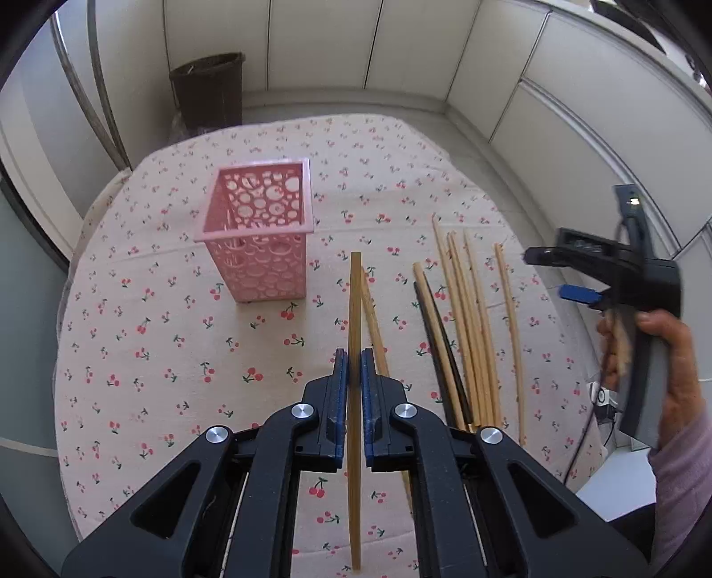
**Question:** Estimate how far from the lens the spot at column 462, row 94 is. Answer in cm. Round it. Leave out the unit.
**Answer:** 79

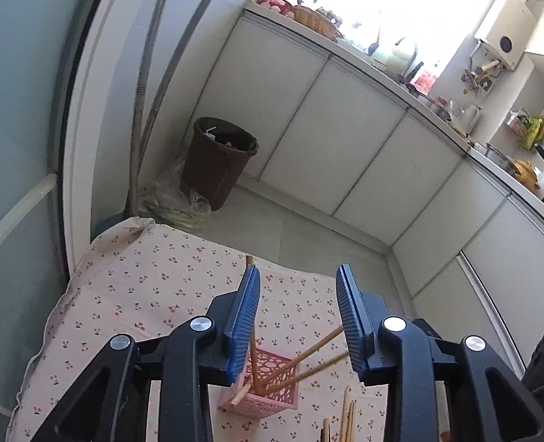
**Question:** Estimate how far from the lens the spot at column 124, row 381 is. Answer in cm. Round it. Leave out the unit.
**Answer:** 6

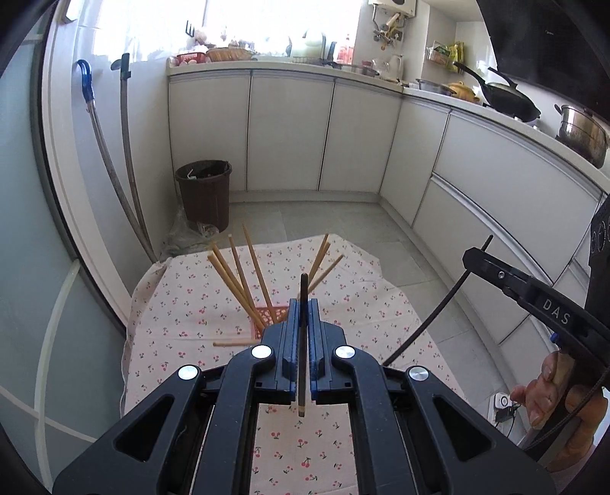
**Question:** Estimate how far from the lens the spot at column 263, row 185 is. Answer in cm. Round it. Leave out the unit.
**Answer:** 124

